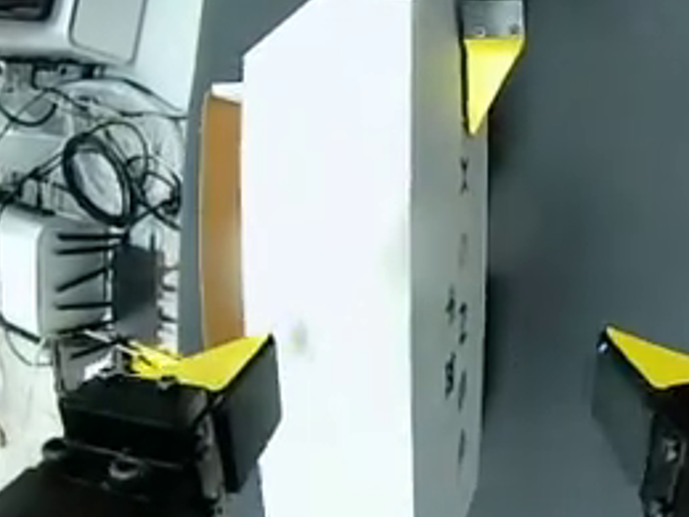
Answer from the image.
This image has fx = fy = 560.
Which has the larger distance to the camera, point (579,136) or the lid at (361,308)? That's point (579,136).
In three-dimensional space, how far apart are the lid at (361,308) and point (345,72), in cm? About 5.2 cm apart.
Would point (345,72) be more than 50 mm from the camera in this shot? yes
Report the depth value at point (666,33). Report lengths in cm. Its depth is about 24.5 cm.
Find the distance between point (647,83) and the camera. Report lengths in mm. I'd estimate 253 mm.
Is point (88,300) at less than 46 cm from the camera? no
